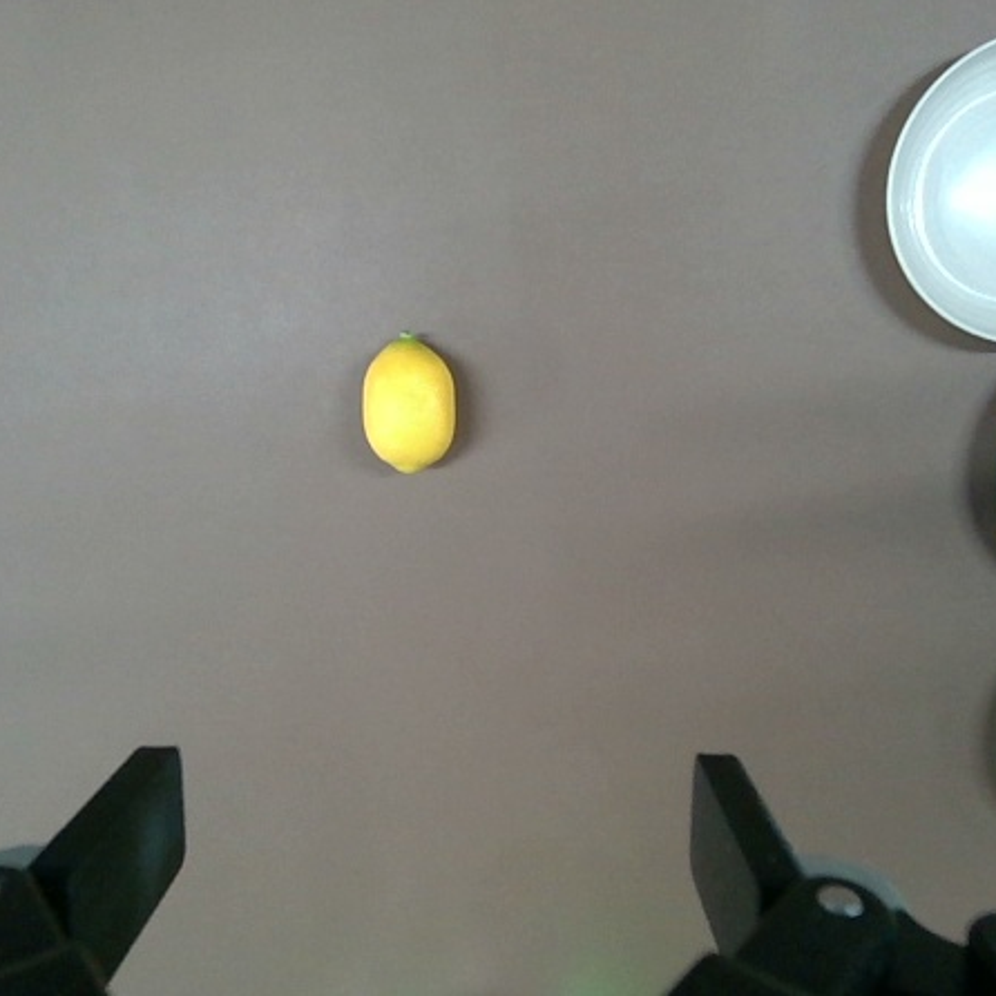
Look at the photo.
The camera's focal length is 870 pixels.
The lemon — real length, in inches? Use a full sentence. Measured along its longest side, the lemon is about 3.7 in.
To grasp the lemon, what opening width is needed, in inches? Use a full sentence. The true width of the lemon is 2.4 in.
